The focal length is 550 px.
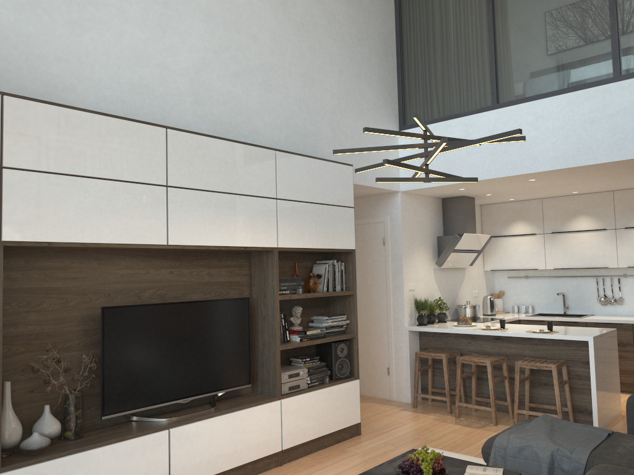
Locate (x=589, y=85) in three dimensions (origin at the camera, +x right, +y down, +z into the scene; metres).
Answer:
(2.49, -1.39, 5.02)

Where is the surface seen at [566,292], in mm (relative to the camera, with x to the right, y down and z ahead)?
(3348, 734, 7358)

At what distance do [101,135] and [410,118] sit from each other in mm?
3912

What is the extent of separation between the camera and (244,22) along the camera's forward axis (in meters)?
4.69

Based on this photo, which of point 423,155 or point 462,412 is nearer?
point 423,155

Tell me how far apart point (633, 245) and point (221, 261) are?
16.6 ft

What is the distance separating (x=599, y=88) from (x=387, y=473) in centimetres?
390

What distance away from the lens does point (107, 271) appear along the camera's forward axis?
11.9 ft

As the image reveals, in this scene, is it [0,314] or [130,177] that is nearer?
[0,314]

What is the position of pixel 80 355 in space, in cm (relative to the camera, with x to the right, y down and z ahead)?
(-149, 74, 346)

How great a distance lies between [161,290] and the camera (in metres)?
3.92

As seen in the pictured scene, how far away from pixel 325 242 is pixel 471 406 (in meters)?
2.24

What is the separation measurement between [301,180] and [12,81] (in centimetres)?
220

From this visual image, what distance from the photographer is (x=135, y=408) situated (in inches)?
141

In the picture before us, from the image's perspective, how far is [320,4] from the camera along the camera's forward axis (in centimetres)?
547

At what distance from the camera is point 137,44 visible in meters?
3.91

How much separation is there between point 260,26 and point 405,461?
12.2 feet

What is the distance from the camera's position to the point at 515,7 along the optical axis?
218 inches

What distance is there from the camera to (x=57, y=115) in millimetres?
3120

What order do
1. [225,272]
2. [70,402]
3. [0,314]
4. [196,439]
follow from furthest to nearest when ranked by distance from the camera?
1. [225,272]
2. [196,439]
3. [70,402]
4. [0,314]

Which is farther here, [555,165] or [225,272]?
[555,165]

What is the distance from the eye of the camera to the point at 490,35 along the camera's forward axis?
18.6 ft

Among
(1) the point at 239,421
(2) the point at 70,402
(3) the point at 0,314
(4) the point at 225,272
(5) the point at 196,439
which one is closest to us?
(3) the point at 0,314
